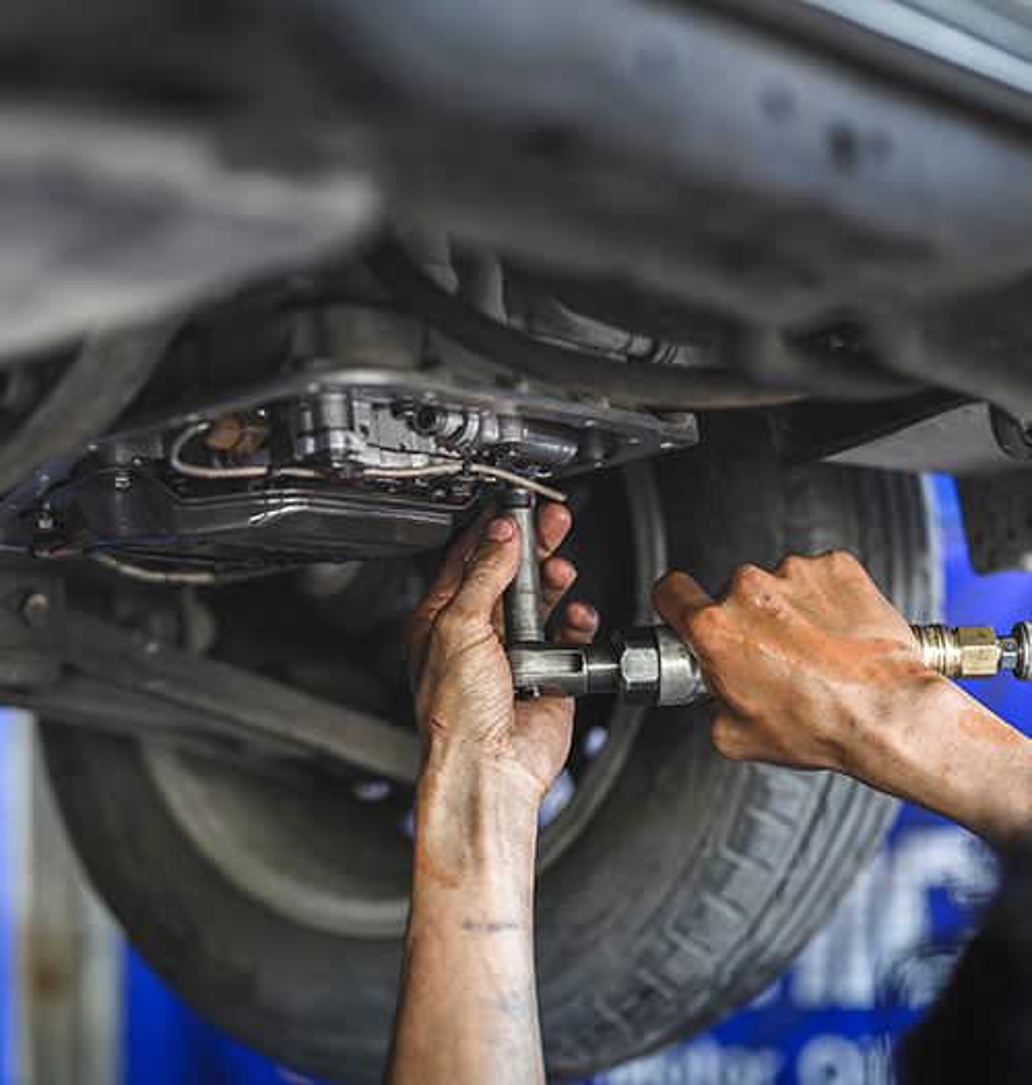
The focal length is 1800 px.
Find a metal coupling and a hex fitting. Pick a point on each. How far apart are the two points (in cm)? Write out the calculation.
Metal coupling: pixel (655, 667), depth ~ 116.4 cm
Hex fitting: pixel (958, 650), depth ~ 117.8 cm
Gap across the image ~ 20.0 cm
Depth gap = 117.8 - 116.4 = 1.4 cm
Total distance = sqrt(gap across the image**2 + depth gap**2) = sqrt(20.0**2 + 1.4**2) = 20.0 cm
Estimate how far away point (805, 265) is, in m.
0.813
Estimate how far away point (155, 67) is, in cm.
71.0
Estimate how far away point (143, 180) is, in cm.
72.3
